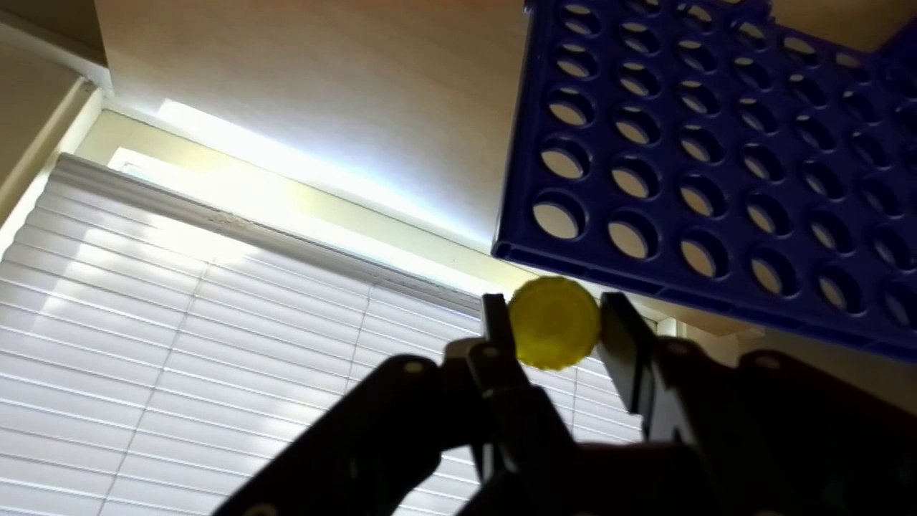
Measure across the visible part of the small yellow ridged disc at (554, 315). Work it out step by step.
Real size ~ 2.7 cm
Opposite edges: (546, 277), (565, 367)
Size in pixels = sqrt((565 - 546)**2 + (367 - 277)**2) = 92 px
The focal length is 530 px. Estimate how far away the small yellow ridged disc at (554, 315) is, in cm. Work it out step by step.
Depth = focal length * real size / size in pixels = 530 * 2.7 / 92 = 15.6 cm
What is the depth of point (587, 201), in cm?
23.0
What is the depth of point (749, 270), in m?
0.236
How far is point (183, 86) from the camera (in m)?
0.551
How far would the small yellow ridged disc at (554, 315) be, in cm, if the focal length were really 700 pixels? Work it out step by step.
Depth = focal length * real size / size in pixels = 700 * 2.7 / 92 = 20.5 cm
